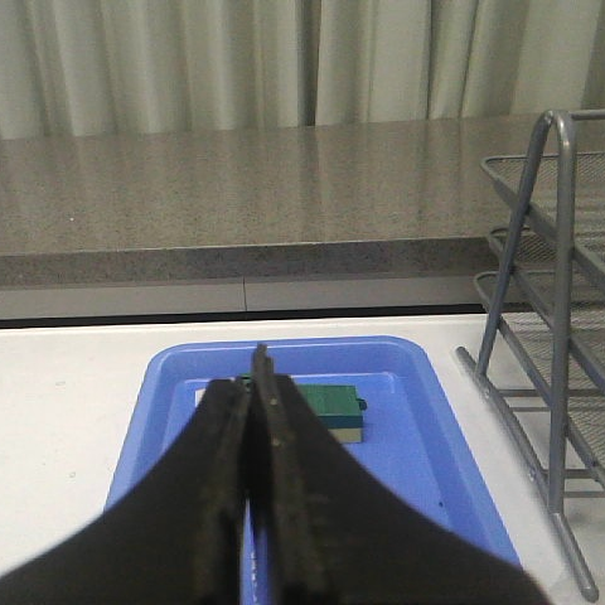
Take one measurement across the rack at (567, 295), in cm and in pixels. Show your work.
Actual span ≈ 27.3 cm
Edge pixels: (553, 111), (553, 526)
Apparent span = 526 - 111 = 415 px
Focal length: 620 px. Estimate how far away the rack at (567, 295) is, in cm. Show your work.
Distance = focal length · actual span / apparent span = 620 · 27.3 / 415 = 40.8 cm
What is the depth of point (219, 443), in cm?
9.3
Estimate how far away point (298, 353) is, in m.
0.609
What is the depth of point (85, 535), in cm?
6.9
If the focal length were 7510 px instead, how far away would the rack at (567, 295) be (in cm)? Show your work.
Distance = focal length · actual span / apparent span = 7510 · 27.3 / 415 = 494.0 cm
